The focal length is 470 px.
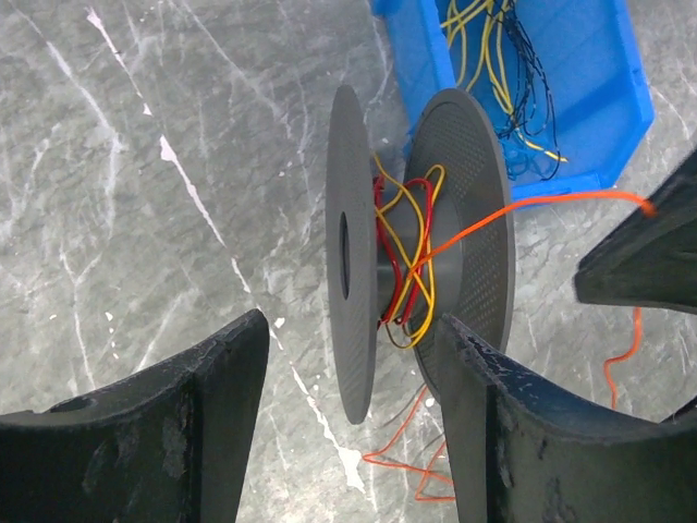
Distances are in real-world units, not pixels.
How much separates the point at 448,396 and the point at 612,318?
371mm

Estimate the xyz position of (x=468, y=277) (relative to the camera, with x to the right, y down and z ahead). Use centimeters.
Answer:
(6.3, 0.8, 24.5)

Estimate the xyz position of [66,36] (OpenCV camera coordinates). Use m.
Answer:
(-0.223, -0.179, 0.382)

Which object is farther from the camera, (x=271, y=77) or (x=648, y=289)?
(x=271, y=77)

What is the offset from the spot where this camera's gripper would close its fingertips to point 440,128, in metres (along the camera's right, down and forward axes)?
(0.056, -0.100, 0.137)

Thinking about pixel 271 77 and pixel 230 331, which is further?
pixel 271 77

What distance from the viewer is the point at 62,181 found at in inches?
14.64

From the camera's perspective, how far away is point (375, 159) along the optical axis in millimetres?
409

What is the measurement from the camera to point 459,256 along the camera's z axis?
25.3 centimetres

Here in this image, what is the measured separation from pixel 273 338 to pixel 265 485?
11.5 centimetres

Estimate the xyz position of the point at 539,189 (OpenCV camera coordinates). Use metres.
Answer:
(0.150, -0.057, 0.362)

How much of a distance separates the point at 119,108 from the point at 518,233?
1.154 feet

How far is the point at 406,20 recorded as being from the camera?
0.360 m

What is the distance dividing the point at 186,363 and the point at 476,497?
6.5cm

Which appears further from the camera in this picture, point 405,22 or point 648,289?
point 405,22

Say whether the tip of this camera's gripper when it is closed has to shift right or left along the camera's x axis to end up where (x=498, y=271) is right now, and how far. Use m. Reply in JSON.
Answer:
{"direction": "right", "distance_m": 0.068}

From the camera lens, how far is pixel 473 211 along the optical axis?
0.787 ft

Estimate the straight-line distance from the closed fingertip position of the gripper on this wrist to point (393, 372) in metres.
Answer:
0.256

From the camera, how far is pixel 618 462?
0.044 metres

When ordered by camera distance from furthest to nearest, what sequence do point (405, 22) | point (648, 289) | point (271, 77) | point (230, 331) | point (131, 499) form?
point (271, 77) > point (405, 22) > point (648, 289) > point (230, 331) > point (131, 499)

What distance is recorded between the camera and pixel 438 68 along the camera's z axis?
300 mm

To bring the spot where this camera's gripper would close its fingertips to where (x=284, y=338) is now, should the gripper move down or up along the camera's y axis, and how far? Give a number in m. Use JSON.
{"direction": "down", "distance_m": 0.044}

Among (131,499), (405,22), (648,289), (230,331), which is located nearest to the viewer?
(131,499)

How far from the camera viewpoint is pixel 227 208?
38.6 centimetres

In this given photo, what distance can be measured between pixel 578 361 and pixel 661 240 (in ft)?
1.019

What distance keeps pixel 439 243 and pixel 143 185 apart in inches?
9.84

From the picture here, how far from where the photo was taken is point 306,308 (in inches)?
15.23
